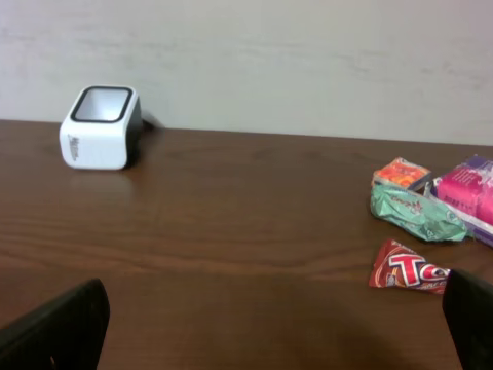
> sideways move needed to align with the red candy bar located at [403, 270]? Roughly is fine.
right: 12 centimeters
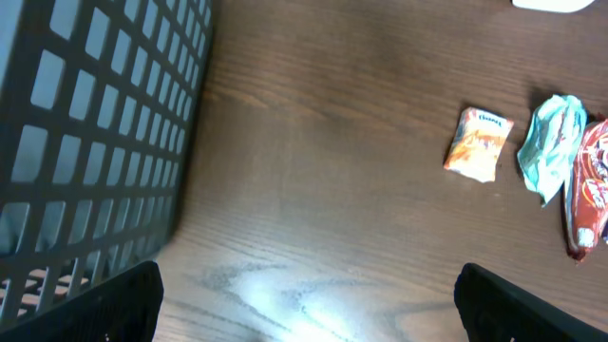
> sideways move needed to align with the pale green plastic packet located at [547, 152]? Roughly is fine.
right: 26 centimeters
